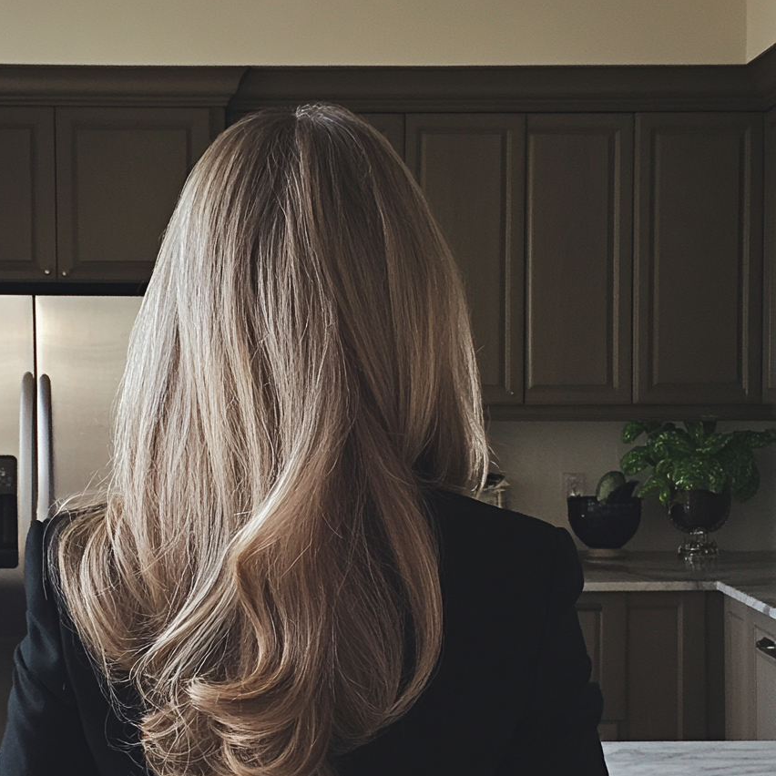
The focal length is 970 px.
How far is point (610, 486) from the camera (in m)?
3.31
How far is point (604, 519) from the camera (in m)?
3.32
